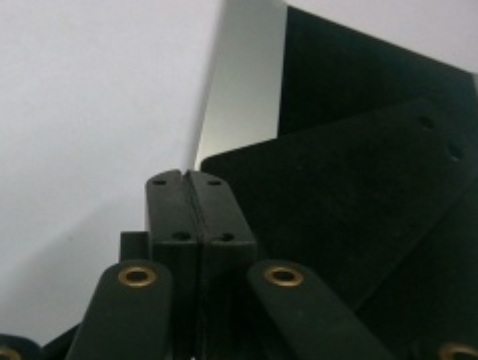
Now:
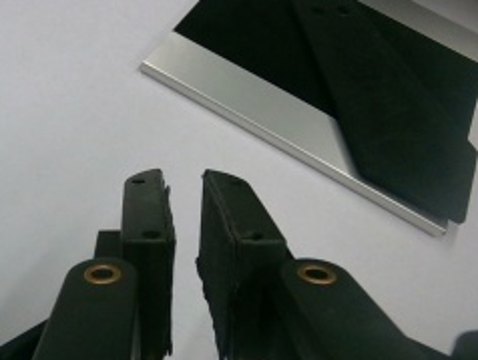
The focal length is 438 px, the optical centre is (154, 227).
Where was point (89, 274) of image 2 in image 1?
on the gripper
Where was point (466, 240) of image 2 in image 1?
out of view
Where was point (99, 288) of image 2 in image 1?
on the gripper
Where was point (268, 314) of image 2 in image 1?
on the gripper
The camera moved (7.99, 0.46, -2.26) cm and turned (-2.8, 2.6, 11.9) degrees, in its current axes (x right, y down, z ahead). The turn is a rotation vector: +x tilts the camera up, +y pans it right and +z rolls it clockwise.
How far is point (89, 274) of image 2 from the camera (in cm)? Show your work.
Match in image 1: it moves with the camera, so can't triangulate
Depth by eye: about 7.8 cm
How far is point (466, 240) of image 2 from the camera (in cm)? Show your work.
Match in image 1: out of view, so can't triangulate
Depth by eye: about 20.0 cm
